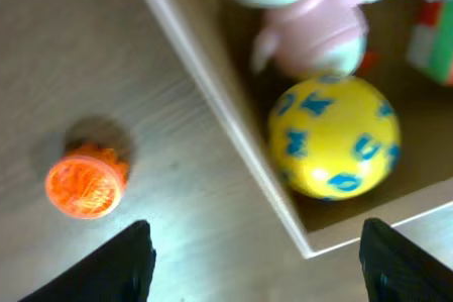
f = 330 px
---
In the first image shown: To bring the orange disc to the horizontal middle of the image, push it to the right.
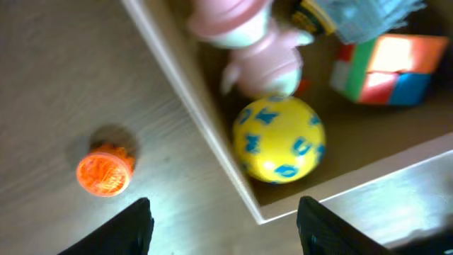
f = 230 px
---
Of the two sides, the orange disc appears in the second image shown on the left.
